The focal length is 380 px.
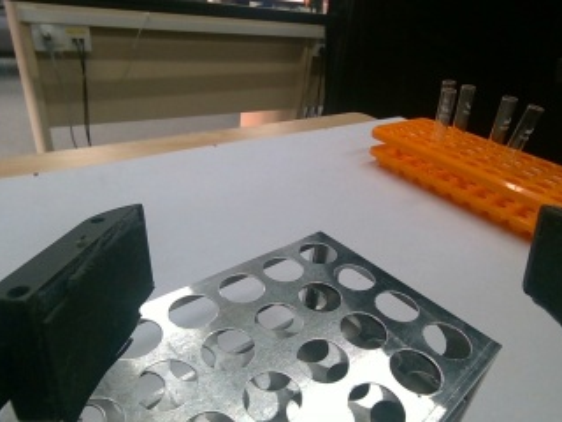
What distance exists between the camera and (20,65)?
1356 mm

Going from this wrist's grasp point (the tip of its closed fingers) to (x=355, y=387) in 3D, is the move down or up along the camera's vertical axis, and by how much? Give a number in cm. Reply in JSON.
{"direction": "down", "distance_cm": 5.7}

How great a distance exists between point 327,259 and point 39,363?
0.511 feet

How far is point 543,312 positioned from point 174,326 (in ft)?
0.904

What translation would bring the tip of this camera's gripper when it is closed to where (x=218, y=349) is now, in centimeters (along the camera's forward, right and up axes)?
(2.3, -3.6, -4.6)

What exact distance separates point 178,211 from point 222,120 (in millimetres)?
2247

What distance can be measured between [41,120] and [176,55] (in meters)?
0.557

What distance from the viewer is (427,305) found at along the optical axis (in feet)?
0.543

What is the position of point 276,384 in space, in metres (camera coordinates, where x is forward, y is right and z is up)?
(0.124, -0.001, -0.056)

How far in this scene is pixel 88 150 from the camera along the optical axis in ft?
1.622

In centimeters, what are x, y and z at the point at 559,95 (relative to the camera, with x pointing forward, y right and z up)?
(97.5, 74.0, 30.6)

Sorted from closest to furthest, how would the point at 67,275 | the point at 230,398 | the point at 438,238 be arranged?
the point at 67,275, the point at 230,398, the point at 438,238

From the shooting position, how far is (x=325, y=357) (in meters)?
0.135

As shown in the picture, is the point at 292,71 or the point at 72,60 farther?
the point at 292,71

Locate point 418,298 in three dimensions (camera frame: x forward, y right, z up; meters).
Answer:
(0.169, 0.062, -0.039)

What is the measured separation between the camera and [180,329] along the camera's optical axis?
139 millimetres

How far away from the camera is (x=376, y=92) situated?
1526mm

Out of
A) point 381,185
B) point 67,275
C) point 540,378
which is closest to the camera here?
point 67,275

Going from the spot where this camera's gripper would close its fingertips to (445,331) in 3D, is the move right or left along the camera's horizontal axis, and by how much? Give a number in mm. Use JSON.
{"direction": "right", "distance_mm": 53}

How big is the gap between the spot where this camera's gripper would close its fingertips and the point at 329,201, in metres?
0.291

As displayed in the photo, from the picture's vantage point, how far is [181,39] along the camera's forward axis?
153.1 centimetres

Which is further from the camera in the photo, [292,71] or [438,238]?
[292,71]

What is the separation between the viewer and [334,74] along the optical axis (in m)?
1.540

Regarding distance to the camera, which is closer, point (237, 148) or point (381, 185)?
point (381, 185)

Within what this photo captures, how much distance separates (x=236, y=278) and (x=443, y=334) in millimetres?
89

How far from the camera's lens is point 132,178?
1.309 feet

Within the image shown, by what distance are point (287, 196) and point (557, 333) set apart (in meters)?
0.257
